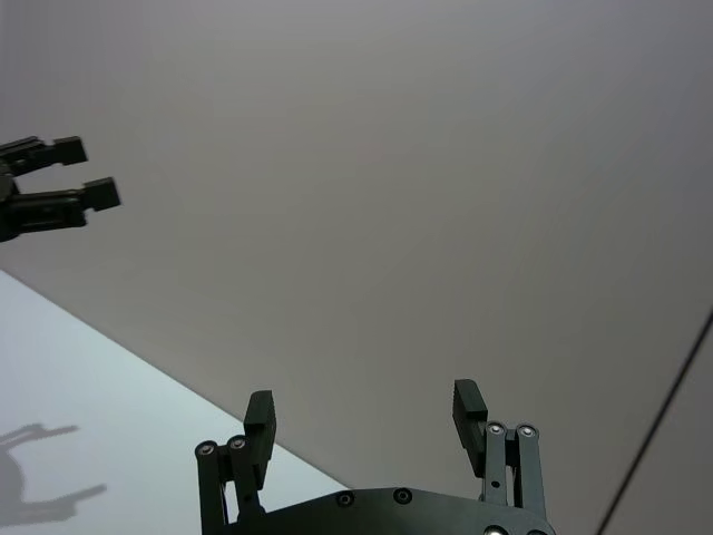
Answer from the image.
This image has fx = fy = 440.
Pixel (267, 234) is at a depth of 0.505 m.
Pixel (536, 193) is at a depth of 0.375 m.
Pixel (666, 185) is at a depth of 0.333 m.
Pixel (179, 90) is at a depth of 0.534 m.
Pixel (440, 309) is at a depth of 0.426 m.
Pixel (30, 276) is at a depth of 0.728 m.
